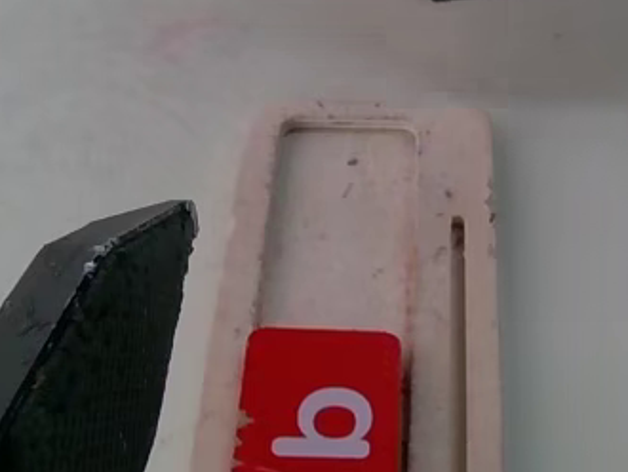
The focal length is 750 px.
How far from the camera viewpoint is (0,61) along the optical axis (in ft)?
0.680

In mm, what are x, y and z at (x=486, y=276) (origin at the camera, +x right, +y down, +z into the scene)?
(37, 9, 161)

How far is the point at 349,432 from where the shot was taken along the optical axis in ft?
0.468

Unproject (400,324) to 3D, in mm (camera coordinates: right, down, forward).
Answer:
(18, 18, 159)

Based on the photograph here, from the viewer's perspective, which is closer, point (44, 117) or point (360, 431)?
point (360, 431)

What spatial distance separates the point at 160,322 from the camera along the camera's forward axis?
9.0cm

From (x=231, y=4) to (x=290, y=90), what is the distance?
1.39 inches

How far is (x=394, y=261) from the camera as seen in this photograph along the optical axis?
0.167 m

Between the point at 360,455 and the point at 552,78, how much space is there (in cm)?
10.4

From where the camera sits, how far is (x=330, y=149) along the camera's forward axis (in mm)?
183

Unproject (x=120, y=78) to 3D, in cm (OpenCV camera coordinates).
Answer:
(-5.1, -4.2, 20.1)

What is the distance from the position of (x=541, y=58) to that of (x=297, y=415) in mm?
109

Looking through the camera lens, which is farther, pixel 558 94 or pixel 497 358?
pixel 558 94

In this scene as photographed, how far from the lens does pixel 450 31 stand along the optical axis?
194mm

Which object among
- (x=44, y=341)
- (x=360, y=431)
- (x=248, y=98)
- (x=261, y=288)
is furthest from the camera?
(x=248, y=98)

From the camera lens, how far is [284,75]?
19.5 cm

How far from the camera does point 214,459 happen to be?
14.9cm

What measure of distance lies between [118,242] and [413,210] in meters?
0.100

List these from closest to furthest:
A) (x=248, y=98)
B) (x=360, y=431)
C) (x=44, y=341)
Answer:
(x=44, y=341) → (x=360, y=431) → (x=248, y=98)

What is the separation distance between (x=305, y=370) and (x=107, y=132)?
0.278ft

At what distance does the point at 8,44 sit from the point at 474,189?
0.133 meters

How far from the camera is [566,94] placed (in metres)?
0.182

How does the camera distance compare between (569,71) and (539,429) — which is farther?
(569,71)
